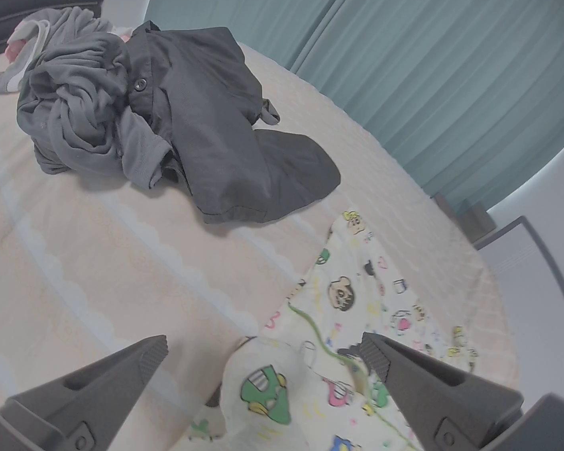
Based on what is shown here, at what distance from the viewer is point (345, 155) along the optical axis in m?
0.546

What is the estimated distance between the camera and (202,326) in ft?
0.457

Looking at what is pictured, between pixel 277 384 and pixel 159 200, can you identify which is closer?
pixel 277 384

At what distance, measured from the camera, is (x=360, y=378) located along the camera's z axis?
0.178m

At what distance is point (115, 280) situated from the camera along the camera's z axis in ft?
0.394

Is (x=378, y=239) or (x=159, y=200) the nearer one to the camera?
(x=159, y=200)

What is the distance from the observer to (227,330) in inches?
5.82

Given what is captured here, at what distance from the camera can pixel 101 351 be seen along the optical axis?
0.292 feet

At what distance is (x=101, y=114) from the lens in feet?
0.376

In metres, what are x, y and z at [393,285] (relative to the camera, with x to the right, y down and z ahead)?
(0.185, 0.095, 0.310)

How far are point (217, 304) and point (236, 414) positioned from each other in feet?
0.285

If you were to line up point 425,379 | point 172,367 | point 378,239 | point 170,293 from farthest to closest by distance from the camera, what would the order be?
point 378,239
point 170,293
point 172,367
point 425,379

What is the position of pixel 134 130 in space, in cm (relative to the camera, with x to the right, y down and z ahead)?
(-12.7, -8.6, 14.6)

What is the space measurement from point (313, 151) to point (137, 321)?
12.22 inches

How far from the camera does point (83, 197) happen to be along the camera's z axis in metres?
0.134

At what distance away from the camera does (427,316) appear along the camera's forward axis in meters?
0.324

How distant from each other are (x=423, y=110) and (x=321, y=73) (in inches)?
27.55

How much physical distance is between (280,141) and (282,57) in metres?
1.385

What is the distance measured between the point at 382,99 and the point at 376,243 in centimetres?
128.1

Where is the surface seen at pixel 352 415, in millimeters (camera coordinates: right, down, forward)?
(74, 184, 149)

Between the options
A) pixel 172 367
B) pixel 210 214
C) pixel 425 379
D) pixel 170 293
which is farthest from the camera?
pixel 210 214

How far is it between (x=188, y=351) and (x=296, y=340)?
9.5 centimetres

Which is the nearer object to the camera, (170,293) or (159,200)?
(170,293)
